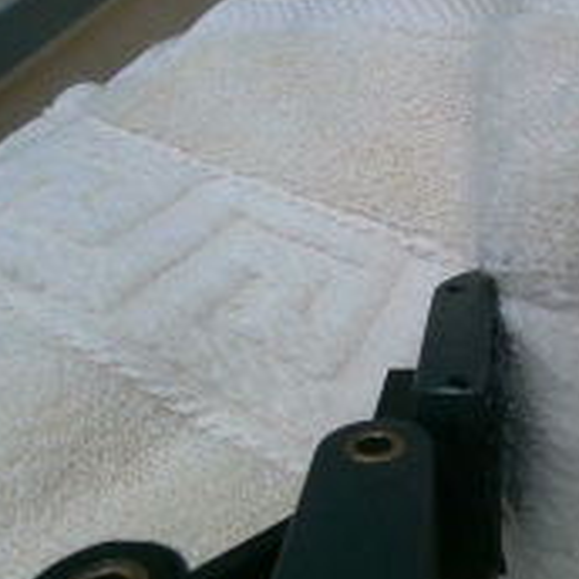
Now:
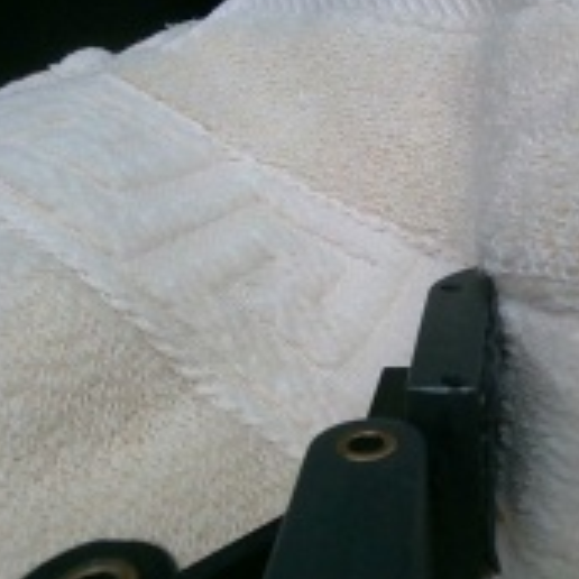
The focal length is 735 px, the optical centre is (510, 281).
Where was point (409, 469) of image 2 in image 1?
on the gripper
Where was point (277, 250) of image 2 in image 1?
moved
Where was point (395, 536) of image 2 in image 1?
on the gripper
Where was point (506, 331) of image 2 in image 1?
moved
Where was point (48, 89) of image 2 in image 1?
moved
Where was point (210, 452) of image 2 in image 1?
moved
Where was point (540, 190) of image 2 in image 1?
moved
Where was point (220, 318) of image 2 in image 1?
moved
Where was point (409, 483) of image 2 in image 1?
on the gripper
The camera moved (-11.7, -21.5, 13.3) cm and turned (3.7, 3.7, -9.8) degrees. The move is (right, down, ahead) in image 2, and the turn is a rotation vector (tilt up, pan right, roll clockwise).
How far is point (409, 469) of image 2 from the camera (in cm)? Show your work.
In image 1: it moves with the camera, so can't triangulate
Estimated depth ~ 6.3 cm
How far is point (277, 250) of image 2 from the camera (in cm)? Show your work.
In image 1: it moved, so can't triangulate
Estimated depth ~ 11.6 cm
